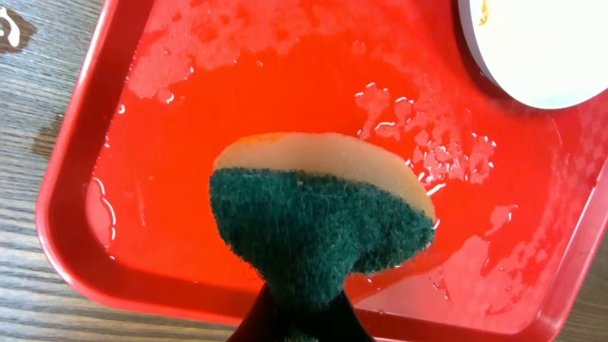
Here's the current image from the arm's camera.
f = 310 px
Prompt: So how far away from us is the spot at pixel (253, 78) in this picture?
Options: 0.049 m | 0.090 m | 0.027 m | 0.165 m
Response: 0.165 m

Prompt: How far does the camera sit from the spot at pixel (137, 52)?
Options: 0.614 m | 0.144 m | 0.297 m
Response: 0.144 m

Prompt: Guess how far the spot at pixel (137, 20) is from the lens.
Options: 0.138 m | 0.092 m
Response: 0.138 m

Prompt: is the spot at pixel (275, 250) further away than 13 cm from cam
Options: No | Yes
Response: No

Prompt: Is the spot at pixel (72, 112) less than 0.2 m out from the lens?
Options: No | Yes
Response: Yes

